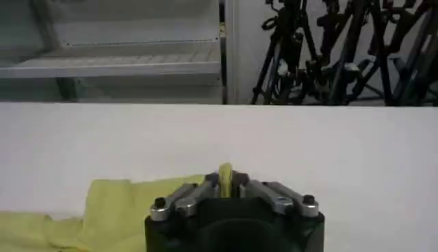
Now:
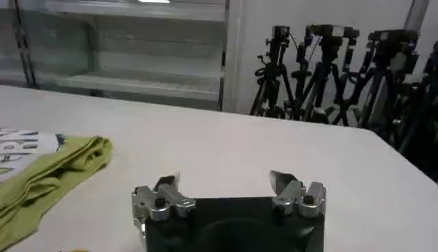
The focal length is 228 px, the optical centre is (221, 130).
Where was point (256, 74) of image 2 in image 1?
[264, 28]
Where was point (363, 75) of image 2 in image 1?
[409, 10]
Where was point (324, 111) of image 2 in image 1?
[356, 67]
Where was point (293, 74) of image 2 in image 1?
[319, 21]
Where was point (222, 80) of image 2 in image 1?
[223, 42]
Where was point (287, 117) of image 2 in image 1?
[309, 83]
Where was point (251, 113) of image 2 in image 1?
[260, 82]
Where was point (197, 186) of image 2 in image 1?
out of view
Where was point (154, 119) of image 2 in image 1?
[119, 143]
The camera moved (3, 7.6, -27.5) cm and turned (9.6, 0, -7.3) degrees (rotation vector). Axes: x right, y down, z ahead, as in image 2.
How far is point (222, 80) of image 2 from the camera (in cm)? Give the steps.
Same point in image 1: (223, 42)
Lens distortion: small
Corrected for the turn = (223, 42) rotated by (-9.6, 0, 7.3) degrees = (231, 84)
Shift in x = 231 - 222 = 9 px, too small to triangulate
Depth by eye: about 98.4 cm
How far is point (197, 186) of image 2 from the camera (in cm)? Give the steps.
Same point in image 1: out of view, so can't triangulate
Depth by eye: about 32.6 cm
